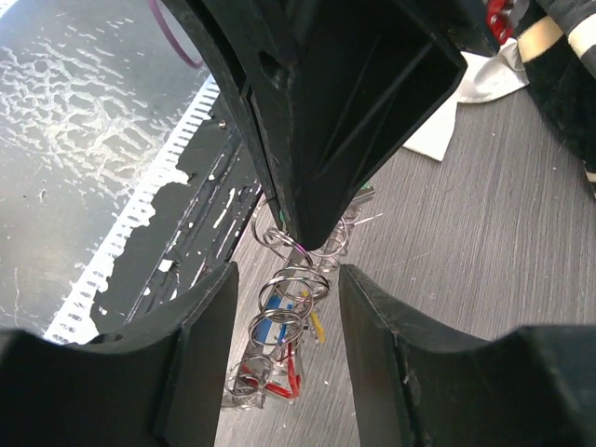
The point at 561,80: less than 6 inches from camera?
No

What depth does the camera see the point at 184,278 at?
361 millimeters

